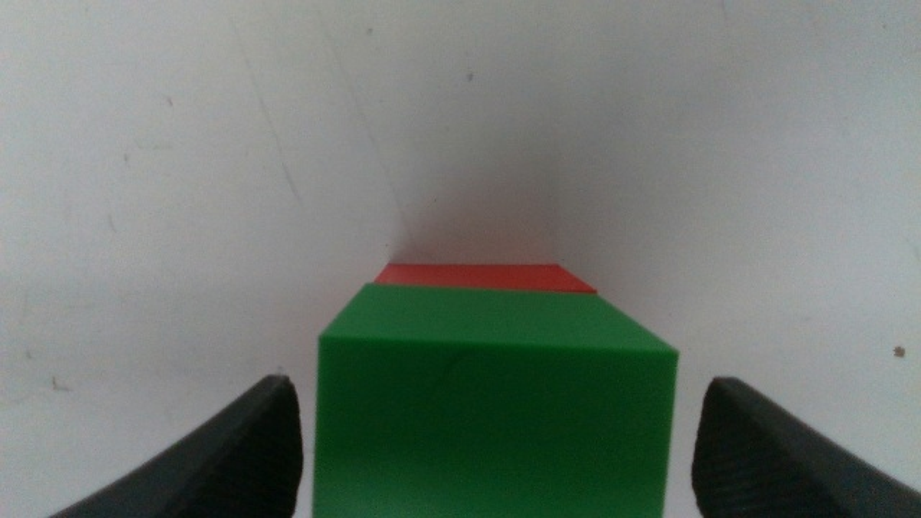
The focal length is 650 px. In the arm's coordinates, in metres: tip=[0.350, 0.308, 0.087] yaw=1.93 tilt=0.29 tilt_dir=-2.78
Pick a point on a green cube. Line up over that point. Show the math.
Green cube: at (494, 410)
Spot straight below the gripper: (497, 431)
Gap right in the image ≈ -0.002 m
Gap up in the image ≈ 0.010 m
Image right, in the arm's axes = (cos(yaw), sin(yaw)) = (cos(1.93), sin(1.93)) = (-0.352, 0.936)
Image up, in the arm's axes = (-sin(yaw), cos(yaw)) = (-0.936, -0.352)
Move = gap right · image right + gap up · image up = -0.002 · (-0.352, 0.936) + 0.010 · (-0.936, -0.352) = (-0.009, -0.005) m
Target = tip + move = (0.350, 0.308) + (-0.009, -0.005) = (0.341, 0.303) m
Length of the move = √((-0.009)² + (-0.005)²) = 0.010 m
Already lined up (within 0.02 m)? 0.010 < 0.02, so yes
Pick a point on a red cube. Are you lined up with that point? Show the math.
Red cube: at (487, 276)
Spot straight below the gripper: (497, 431)
Gap right in the image ≈ 0.000 m
Gap up in the image ≈ 0.025 m
Image right, in the arm's axes = (cos(yaw), sin(yaw)) = (cos(1.93), sin(1.93)) = (-0.352, 0.936)
Image up, in the arm's axes = (-sin(yaw), cos(yaw)) = (-0.936, -0.352)
Move = gap right · image right + gap up · image up = 0.000 · (-0.352, 0.936) + 0.025 · (-0.936, -0.352) = (-0.023, -0.009) m
Target = tip + move = (0.350, 0.308) + (-0.023, -0.009) = (0.327, 0.299) m
Length of the move = √((-0.023)² + (-0.009)²) = 0.025 m
Lined up (within 0.02 m)? 0.025 ≥ 0.02, so no
